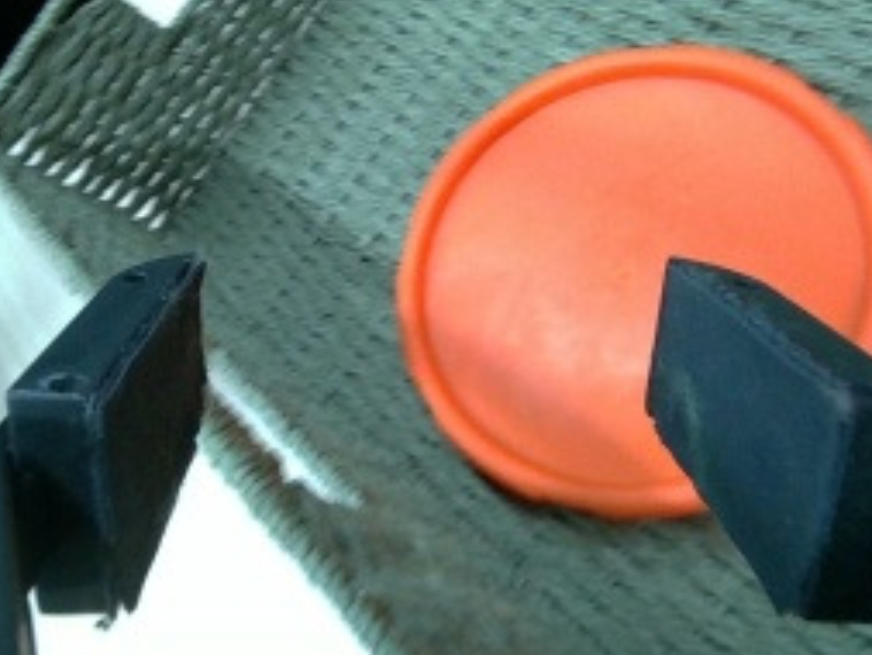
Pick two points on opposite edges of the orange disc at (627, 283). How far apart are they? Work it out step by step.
Physical span: about 14.7 cm
Edges: (445, 433), (840, 110)
Span in the image = sqrt((840 - 445)^2 + (433 - 110)^2) = 510 px
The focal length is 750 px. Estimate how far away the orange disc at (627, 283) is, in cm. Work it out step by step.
Distance from the camera = focal length * physical span / span in the image = 750 * 14.7 / 510 = 21.6 cm
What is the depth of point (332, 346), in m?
0.305
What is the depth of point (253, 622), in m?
0.284
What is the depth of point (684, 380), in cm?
9.3
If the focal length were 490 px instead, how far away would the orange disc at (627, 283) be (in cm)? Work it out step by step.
Distance from the camera = focal length * physical span / span in the image = 490 * 14.7 / 510 = 14.1 cm
